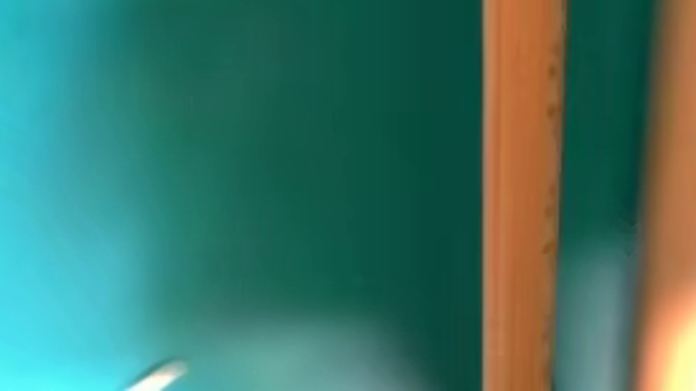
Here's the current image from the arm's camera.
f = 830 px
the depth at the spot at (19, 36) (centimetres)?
10 cm
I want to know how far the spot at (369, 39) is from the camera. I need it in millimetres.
90 mm
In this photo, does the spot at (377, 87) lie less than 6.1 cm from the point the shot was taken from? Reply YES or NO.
NO
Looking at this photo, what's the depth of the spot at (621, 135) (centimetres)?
9 cm
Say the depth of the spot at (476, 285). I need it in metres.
0.10 m
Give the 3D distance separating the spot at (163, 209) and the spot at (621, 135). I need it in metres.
0.05 m
